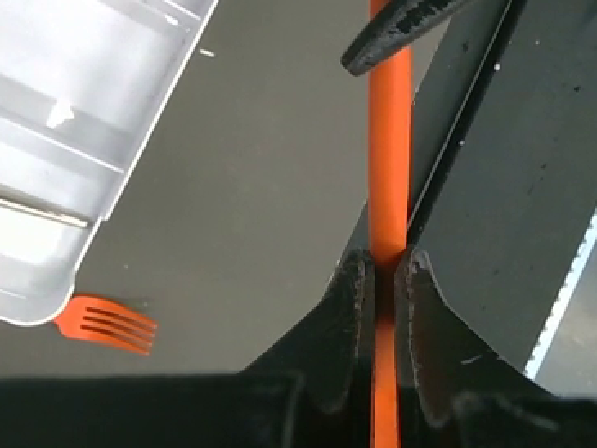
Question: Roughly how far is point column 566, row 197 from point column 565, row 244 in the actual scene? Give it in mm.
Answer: Roughly 33 millimetres in a straight line.

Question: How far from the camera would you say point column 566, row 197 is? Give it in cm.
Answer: Roughly 40.9 centimetres from the viewpoint.

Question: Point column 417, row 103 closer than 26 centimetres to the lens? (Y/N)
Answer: N

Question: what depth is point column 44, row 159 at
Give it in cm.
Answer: I'd say 32.7 centimetres.

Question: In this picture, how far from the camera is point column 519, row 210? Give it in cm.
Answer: The camera is 40.2 centimetres from point column 519, row 210.

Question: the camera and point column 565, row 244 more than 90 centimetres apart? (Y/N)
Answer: N

